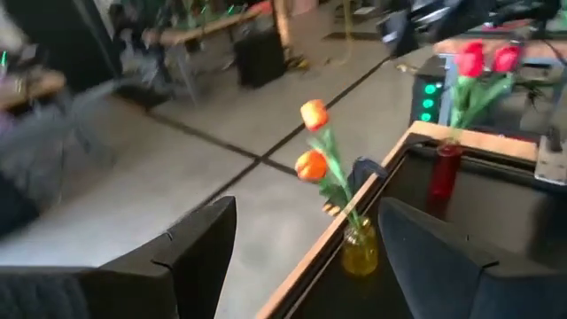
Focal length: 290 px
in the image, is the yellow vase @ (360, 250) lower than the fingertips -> Yes.
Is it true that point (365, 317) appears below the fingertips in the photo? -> Yes.
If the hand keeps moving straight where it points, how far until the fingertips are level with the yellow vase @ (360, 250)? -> That'd be 328 mm.
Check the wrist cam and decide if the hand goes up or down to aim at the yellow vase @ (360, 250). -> Down in the wrist-cam view.
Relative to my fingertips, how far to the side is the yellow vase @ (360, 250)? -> Roughly 121 mm right for the yellow vase @ (360, 250).
